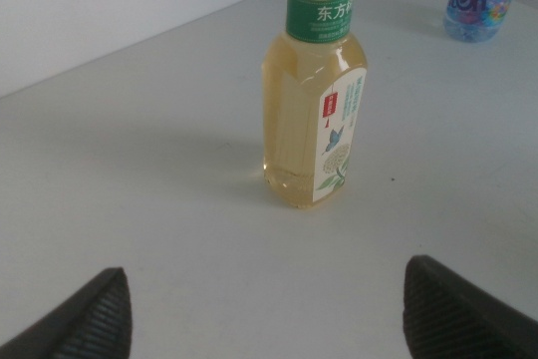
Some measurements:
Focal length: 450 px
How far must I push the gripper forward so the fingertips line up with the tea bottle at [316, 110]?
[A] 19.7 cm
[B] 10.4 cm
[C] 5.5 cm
A
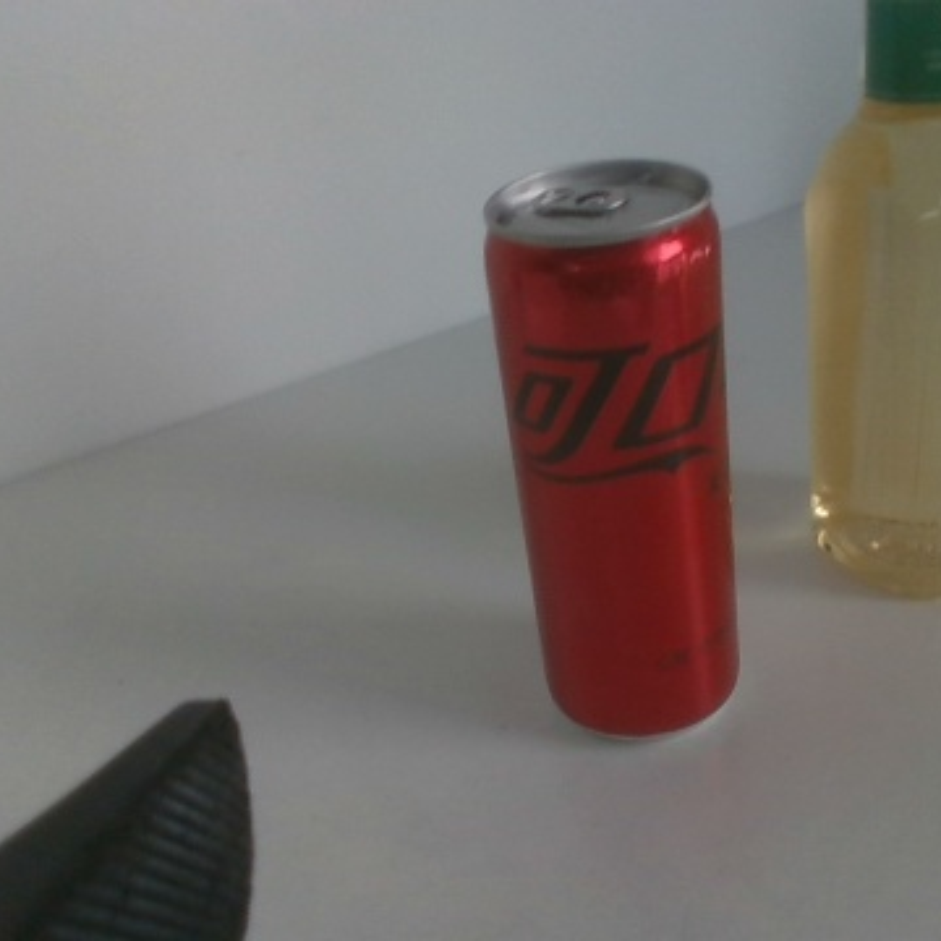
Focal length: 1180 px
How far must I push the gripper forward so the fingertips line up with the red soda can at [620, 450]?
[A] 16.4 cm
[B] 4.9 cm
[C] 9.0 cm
A
